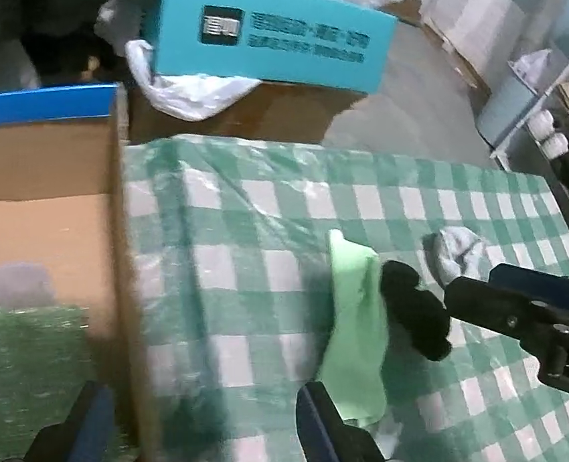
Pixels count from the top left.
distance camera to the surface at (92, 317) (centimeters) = 25
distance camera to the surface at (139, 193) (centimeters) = 31
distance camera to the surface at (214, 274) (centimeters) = 29
